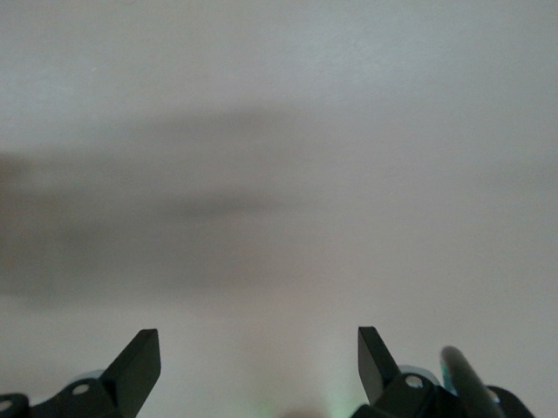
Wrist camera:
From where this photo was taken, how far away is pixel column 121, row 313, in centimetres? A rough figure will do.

~59 centimeters.

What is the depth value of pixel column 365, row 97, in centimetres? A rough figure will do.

~45 centimeters.

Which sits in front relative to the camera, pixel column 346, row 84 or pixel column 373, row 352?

Pixel column 373, row 352.

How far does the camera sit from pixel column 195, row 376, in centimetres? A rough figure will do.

~63 centimeters.

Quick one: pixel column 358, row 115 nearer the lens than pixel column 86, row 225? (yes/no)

Yes.

